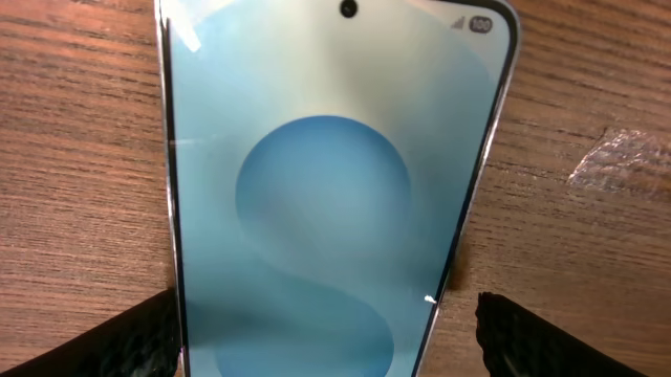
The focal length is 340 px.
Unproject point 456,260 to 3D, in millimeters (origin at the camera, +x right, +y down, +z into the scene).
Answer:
(35, 21, 99)

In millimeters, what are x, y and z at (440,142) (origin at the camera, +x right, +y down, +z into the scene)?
(25, -11, 81)

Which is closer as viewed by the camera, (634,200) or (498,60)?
(498,60)

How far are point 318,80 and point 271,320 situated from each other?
0.066 metres

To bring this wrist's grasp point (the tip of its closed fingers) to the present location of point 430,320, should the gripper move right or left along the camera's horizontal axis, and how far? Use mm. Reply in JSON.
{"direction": "right", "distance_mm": 30}

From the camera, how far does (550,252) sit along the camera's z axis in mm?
101

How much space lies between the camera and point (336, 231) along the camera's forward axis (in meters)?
0.086

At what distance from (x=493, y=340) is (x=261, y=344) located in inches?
2.55

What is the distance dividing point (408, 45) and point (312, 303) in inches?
2.73

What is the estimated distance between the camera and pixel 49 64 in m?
0.070

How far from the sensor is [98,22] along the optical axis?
0.224ft

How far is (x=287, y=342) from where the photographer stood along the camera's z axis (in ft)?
0.324

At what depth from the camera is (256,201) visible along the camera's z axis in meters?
0.081

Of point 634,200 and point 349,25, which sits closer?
point 349,25

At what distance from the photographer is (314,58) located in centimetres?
7.0

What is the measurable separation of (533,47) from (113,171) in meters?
0.102

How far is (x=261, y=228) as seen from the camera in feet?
0.275

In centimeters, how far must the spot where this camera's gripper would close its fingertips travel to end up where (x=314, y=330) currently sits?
0.9

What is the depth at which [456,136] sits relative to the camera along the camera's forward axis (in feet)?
0.266

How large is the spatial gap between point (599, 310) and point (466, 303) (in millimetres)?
48

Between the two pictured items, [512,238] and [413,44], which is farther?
[512,238]

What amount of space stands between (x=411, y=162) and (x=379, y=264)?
0.029 m

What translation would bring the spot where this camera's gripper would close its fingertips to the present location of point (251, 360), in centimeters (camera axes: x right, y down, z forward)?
(-2.4, 1.7, 0.5)

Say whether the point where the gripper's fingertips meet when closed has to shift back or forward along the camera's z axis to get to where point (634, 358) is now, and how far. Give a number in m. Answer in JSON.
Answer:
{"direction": "forward", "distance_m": 0.028}

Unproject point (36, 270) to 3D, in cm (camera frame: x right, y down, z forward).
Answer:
(-7.9, 2.1, 8.9)
